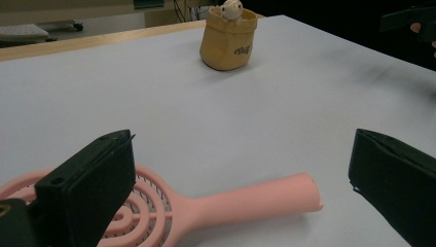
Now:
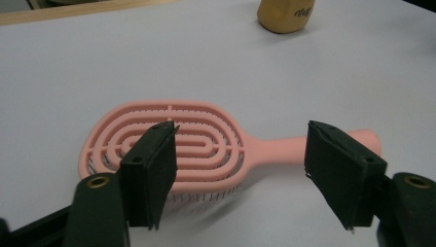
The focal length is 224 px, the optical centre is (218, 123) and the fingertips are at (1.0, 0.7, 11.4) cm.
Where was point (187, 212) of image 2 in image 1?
out of view
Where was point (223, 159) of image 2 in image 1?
[144, 232]
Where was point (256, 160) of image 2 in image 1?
[187, 224]
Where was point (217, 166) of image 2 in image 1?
[136, 243]
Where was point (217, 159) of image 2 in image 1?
[136, 233]
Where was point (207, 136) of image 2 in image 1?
[127, 204]
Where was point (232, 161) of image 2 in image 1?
[156, 232]
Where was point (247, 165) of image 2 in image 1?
[174, 234]
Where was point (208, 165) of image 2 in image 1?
[123, 244]
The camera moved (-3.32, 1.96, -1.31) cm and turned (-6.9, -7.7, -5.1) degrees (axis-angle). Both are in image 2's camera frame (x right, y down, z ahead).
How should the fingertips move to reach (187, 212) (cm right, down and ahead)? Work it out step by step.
In image 1: out of view, so can't triangulate
Depth ≈ 15.6 cm
Right of the camera = (x − centre x) × depth ÷ focal length = (187 − 218) × 15.6 ÷ 224 = -2.2 cm
Down from the camera = (y − centre y) × depth ÷ focal length = (212 − 123) × 15.6 ÷ 224 = 6.2 cm
From the fingertips = (right, down, depth) − fingertips = (-2.2, 6.2, 15.6) − (1.0, 0.7, 11.4) = (-3.2, 5.5, 4.2) cm
Is that point where the fingertips would close? no
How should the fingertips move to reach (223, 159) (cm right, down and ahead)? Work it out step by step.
In image 1: (144, 232)
Lens distortion: small
With the camera's turn undone = (144, 232) rotated by (6.9, 7.7, 5.1) degrees = (171, 192)
Disparity in x = 171 − 223 = -52 px
Pixels from centre = 171 − 218 = -47 px
Depth = (focal length × move right − pixels from centre × move ahead) ÷ disparity = (224 × (-3.32) − (-47) × (-1.31)) ÷ (-52) = (-743.68 − 61.57) ÷ (-52) = -805.25 ÷ (-52) = 15.5 cm
Right of the camera = (x − centre x) × depth ÷ focal length = (223 − 218) × 15.5 ÷ 224 = 0.3 cm
Down from the camera = (y − centre y) × depth ÷ focal length = (159 − 123) × 15.5 ÷ 224 = 2.5 cm
From the fingertips = (right, down, depth) − fingertips = (0.3, 2.5, 15.5) − (1.0, 0.7, 11.4) = (-0.7, 1.8, 4.1) cm
Is that point where the fingertips would close? no
